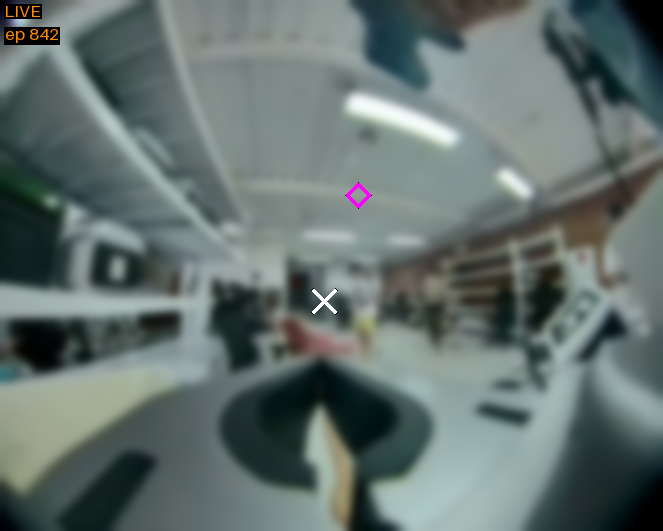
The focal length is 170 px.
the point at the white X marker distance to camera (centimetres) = 515
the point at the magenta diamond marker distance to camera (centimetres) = 285
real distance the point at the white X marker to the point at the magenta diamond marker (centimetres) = 329
